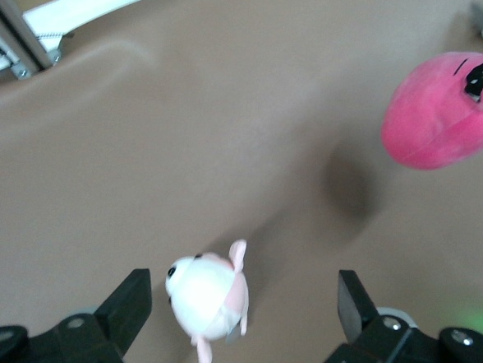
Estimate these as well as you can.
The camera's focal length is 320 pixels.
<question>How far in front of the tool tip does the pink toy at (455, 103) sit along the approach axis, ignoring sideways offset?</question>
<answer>21.3 cm.</answer>
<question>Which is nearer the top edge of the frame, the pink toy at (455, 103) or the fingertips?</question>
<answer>The pink toy at (455, 103).</answer>
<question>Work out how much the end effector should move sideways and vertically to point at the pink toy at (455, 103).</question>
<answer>Right by 23.0 cm / up by 12.0 cm.</answer>
